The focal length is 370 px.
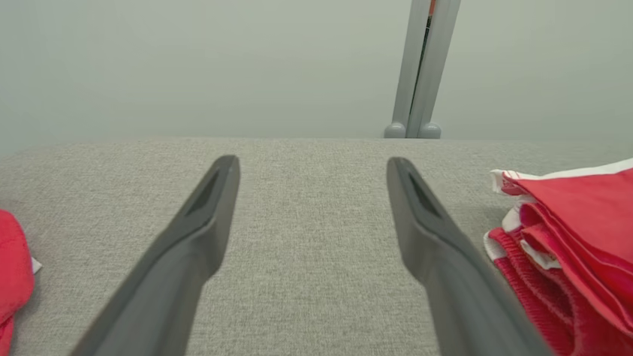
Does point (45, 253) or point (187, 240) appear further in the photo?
point (45, 253)

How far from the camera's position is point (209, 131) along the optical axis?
2.214ft

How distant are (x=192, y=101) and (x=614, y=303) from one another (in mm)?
624

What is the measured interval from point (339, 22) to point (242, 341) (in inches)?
20.16

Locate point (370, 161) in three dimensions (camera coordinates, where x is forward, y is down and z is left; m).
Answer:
(0.342, -0.016, -0.050)

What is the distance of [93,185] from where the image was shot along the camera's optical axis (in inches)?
11.60

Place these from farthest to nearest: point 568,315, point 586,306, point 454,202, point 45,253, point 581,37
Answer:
point 581,37 > point 454,202 > point 45,253 > point 568,315 > point 586,306

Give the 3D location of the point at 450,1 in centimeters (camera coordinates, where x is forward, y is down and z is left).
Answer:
(56.8, -28.0, -21.2)

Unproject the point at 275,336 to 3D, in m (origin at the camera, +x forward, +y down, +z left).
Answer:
(0.196, 0.082, 0.022)

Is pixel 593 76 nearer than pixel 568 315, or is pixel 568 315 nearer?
pixel 568 315

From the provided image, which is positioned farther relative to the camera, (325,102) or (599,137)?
(599,137)

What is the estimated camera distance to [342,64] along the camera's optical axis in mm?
615

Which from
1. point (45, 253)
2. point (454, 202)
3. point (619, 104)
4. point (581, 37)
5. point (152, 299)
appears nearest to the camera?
point (152, 299)

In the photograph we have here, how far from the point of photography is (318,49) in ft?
1.962

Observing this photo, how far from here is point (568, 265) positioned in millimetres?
174

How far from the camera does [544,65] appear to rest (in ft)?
2.086

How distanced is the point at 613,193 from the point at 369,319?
168 millimetres

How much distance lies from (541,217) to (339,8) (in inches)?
18.28

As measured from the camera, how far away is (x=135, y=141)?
360 mm

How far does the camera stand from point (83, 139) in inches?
26.41

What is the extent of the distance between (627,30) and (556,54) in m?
0.122

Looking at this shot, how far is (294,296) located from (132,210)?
143 millimetres

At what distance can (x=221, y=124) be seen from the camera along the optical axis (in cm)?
66.9
